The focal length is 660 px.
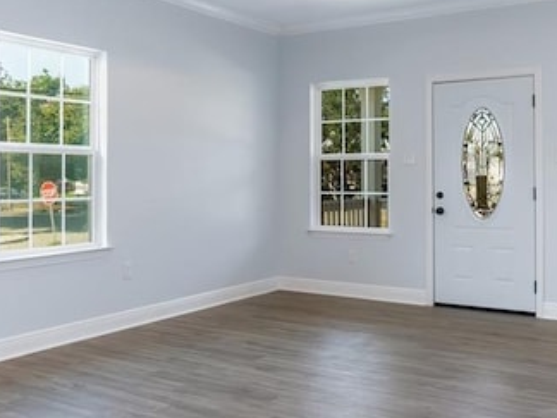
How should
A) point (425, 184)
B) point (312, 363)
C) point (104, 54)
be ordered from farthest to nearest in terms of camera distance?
point (425, 184) > point (104, 54) > point (312, 363)

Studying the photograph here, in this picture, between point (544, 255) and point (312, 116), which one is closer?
point (544, 255)

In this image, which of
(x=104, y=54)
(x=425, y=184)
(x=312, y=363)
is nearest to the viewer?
(x=312, y=363)

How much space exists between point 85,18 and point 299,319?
117 inches

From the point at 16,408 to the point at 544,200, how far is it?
4.27 meters

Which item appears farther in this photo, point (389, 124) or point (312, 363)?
point (389, 124)

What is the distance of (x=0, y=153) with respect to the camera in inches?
183

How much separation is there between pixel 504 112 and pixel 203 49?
2.82 metres

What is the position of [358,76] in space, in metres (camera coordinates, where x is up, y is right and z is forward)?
(1.34, 0.81, 6.57)

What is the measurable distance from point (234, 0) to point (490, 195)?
291cm

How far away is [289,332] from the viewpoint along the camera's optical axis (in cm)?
525

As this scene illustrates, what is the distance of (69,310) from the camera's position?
16.7 feet

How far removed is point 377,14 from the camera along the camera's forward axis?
628 centimetres

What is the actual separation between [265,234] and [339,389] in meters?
3.31

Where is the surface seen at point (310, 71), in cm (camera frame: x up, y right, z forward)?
(145, 34, 690)

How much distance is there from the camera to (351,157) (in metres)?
6.76

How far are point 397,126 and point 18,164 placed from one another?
3.44 m

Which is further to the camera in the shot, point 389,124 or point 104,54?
point 389,124

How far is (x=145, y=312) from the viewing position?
5.68 m

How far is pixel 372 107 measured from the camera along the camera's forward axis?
6.63 meters

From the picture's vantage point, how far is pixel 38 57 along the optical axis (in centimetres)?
489

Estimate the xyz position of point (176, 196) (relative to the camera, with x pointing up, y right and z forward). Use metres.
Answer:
(0.11, -0.90, 5.95)

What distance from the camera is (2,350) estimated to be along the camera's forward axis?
462 centimetres
